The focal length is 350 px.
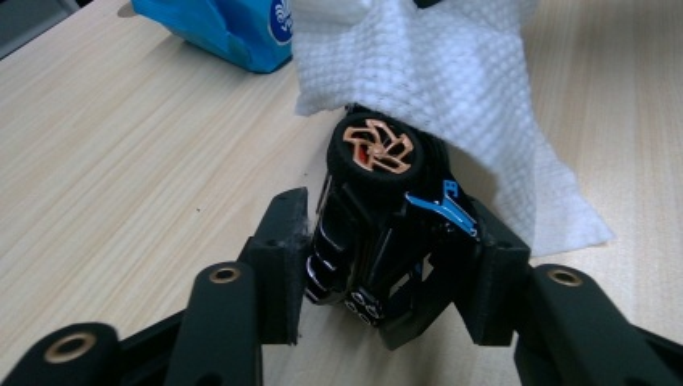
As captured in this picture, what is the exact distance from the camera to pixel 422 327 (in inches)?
3.24

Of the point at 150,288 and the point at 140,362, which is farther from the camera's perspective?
the point at 150,288

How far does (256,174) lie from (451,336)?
0.116 m

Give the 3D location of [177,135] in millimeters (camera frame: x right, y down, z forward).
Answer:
(-98, -34, 209)

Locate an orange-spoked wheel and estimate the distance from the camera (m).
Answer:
[376, 148], 0.084 m

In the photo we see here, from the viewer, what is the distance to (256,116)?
20.6cm

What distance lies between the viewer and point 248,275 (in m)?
0.067

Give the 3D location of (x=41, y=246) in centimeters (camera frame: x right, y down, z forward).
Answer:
(-15.1, 2.7, 17.5)

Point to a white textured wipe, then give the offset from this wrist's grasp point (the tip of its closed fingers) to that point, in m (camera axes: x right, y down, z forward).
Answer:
[459, 73], offset (0.024, -0.042, -0.014)

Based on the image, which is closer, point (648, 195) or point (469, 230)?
point (469, 230)

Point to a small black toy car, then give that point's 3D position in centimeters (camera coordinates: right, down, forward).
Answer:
(379,234), at (0.9, 0.9, 8.0)

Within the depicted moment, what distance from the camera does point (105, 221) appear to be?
17.8 centimetres

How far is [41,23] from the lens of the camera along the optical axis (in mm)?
1666

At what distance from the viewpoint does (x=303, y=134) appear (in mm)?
189

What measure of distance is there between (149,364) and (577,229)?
14.2cm

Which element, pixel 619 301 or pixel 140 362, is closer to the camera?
pixel 140 362

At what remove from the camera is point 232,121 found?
207 mm

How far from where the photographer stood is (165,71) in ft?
0.846

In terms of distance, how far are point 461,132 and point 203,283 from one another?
0.241 feet

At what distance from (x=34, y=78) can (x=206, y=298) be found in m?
0.350
